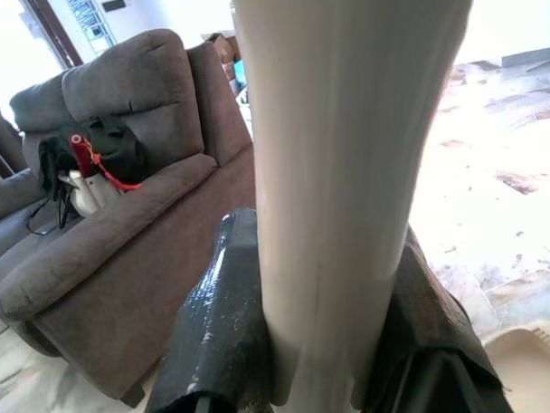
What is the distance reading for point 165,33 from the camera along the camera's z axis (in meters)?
1.02

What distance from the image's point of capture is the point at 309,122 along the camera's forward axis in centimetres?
6.0

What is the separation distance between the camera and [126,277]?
36.24 inches

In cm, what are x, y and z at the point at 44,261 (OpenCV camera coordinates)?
(-52.3, 12.4, 83.9)

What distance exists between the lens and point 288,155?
0.07 m

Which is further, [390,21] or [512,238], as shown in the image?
[512,238]

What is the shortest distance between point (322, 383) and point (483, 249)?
1.19 meters

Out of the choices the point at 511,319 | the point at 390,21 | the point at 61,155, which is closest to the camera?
the point at 390,21

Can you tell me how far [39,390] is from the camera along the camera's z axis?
4.019 ft

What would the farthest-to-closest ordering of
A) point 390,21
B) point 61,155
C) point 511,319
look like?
point 61,155
point 511,319
point 390,21

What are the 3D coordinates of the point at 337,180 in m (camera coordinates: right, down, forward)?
(0.011, -0.005, 0.064)

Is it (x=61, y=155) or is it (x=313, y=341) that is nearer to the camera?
(x=313, y=341)

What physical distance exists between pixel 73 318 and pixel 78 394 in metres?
0.48

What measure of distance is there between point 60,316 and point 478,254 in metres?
1.12

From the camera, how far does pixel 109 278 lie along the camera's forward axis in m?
0.89

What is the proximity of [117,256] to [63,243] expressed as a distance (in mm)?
122

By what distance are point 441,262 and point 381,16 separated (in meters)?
1.17

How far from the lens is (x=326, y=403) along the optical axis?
68 mm

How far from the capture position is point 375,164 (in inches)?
2.47

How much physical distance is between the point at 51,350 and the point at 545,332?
1.07m

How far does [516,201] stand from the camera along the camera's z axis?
1196 millimetres

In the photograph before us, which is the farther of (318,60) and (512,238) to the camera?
(512,238)

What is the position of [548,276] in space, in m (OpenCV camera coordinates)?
(0.704, 0.181, 0.928)
